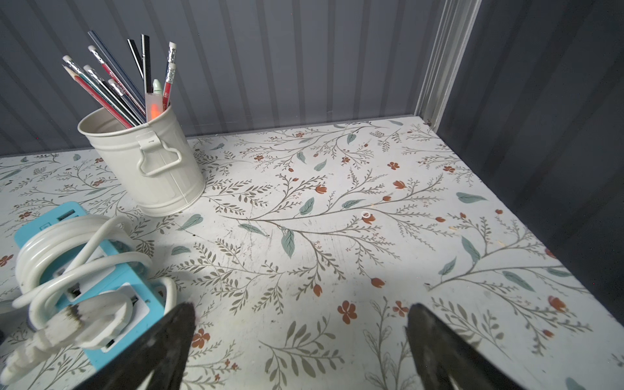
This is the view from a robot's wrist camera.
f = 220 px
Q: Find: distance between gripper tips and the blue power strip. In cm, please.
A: 16.8 centimetres.
